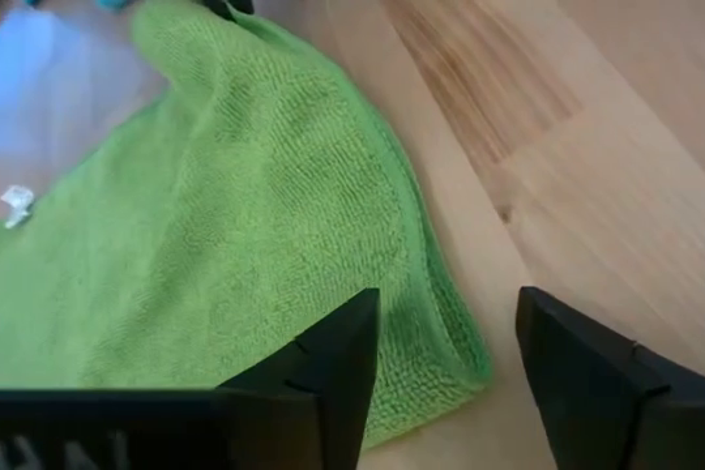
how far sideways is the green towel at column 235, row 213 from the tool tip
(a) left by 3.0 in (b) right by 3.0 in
a
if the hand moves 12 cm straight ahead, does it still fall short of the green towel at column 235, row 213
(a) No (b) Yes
a
